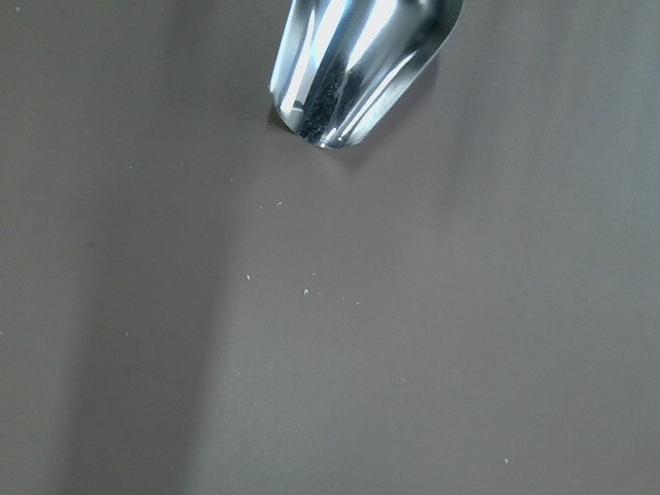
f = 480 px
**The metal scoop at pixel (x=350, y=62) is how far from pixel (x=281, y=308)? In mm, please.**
The 3D distance between pixel (x=281, y=308) and the metal scoop at pixel (x=350, y=62) comes to 170mm.

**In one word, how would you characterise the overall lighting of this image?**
Dim

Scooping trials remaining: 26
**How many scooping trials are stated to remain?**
26 trials

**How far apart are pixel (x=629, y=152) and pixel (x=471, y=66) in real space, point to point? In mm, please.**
As the crow flies, pixel (x=629, y=152) to pixel (x=471, y=66) is 130mm.

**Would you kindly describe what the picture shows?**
The picture shows a reflective, curved metal piece resembling a scoop at the top edge, with a mostly bare grey surface scattered with a few tiny pale specks.

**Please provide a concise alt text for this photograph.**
A shiny, curved metal scoop-like object above a plain grey surface.

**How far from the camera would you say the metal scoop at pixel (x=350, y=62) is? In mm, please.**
From the lens, the metal scoop at pixel (x=350, y=62) is about 304mm away.

